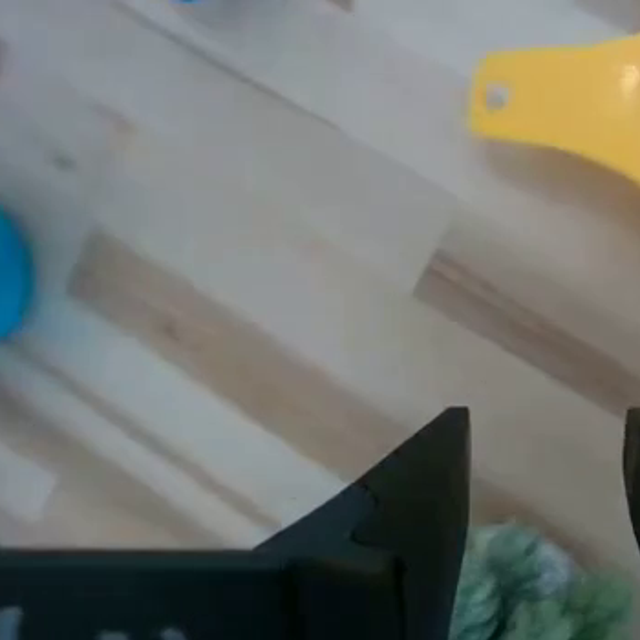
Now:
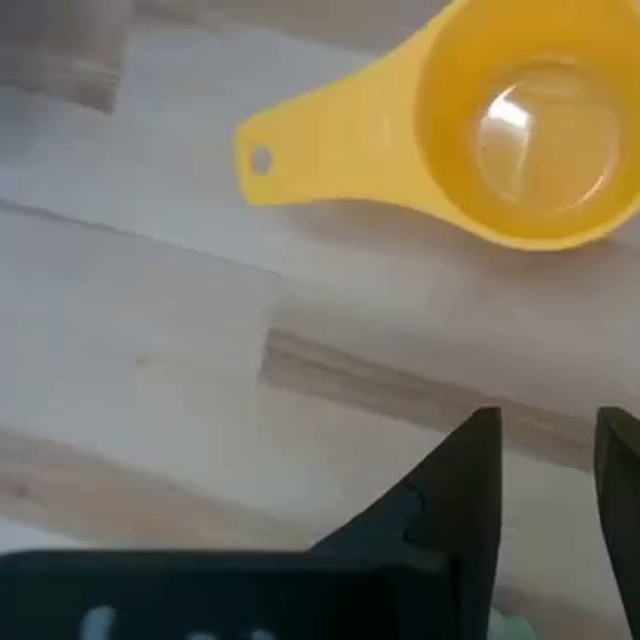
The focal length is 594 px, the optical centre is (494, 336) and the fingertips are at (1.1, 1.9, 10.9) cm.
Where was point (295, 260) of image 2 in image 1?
[479, 192]
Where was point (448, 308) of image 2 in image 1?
[611, 276]
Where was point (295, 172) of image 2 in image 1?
[525, 116]
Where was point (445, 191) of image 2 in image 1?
out of view
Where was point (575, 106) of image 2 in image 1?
out of view
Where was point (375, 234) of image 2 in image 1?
[562, 190]
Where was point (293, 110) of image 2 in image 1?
[544, 60]
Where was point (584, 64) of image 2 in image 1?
out of view
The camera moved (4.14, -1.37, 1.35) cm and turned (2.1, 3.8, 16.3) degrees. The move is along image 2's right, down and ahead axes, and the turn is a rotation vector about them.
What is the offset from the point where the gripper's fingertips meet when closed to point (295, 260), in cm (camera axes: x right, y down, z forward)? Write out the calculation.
Match in image 1: (479, 192)
Lens distortion: small
Without the rotation = (479, 192) rotated by (-2.1, -3.8, -16.3) degrees = (403, 229)
Disparity in x = 403 - 295 = 108 px
Pixels from centre = 403 - 494 = -91 px
Depth = (focal length · move right - pixels from centre · move ahead) / disparity = (594 · 4.14 - (-91) · 1.35) / 108 = (2459.16 - (-122.85)) / 108 = 2582.01 / 108 = 23.9 cm
Right of the camera = (x - centre x) · depth / focal length = (295 - 494) · 23.9 / 594 = -8.0 cm
Down from the camera = (y - centre y) · depth / focal length = (260 - 336) · 23.9 / 594 = -3.1 cm
From the fingertips = (right, down, depth) - fingertips = (-8.0, -3.1, 23.9) - (1.1, 1.9, 10.9) = (-9.1, -5.0, 13.0) cm
Between the fingers? no
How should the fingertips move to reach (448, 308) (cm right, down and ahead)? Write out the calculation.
Match in image 1: (611, 276)
Lens distortion: small
Without the rotation = (611, 276) rotated by (-2.1, -3.8, -16.3) degrees = (553, 274)
Disparity in x = 553 - 448 = 105 px
Pixels from centre = 553 - 494 = 59 px
Depth = (focal length · move right - pixels from centre · move ahead) / disparity = (594 · 4.14 - 59 · 1.35) / 105 = (2459.16 - 79.65) / 105 = 2379.51 / 105 = 22.7 cm
Right of the camera = (x - centre x) · depth / focal length = (448 - 494) · 22.7 / 594 = -1.8 cm
Down from the camera = (y - centre y) · depth / focal length = (308 - 336) · 22.7 / 594 = -1.1 cm
From the fingertips = (right, down, depth) - fingertips = (-1.8, -1.1, 22.7) - (1.1, 1.9, 10.9) = (-2.9, -3.0, 11.8) cm
Between the fingers? no
